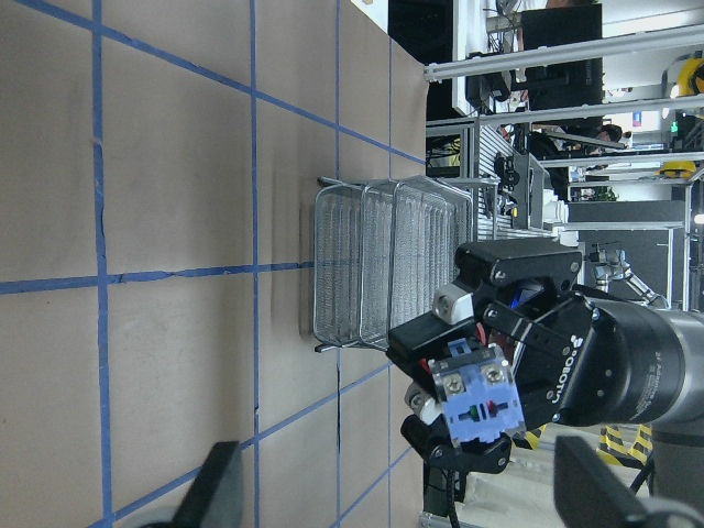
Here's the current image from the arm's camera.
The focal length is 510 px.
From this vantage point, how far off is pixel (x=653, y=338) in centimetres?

Roughly 28.9 cm

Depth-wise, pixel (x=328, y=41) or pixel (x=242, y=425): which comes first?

Pixel (x=242, y=425)

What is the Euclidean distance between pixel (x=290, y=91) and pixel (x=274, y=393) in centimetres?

Roughly 45.1 cm

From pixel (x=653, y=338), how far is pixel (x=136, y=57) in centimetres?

Roughly 52.1 cm

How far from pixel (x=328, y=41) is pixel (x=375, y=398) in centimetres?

Roughly 70.4 cm

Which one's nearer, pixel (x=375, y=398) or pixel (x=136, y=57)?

Pixel (x=136, y=57)

